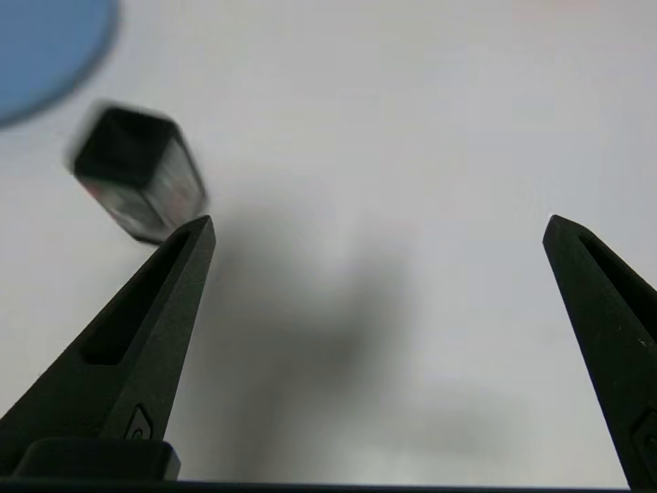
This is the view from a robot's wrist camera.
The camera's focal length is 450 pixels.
**Question:** When you look at this photo, can you tell me which of the two, point x=566, y=378 or point x=566, y=66, is positioned farther away from the camera that took it?
**Answer:** Point x=566, y=66

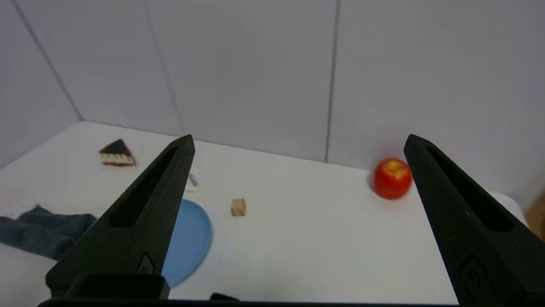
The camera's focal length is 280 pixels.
**Question:** When you look at this photo, can you tell me which of the two, point x=59, y=81 or point x=397, y=97, is positioned farther away from the camera that took it?
**Answer:** Point x=59, y=81

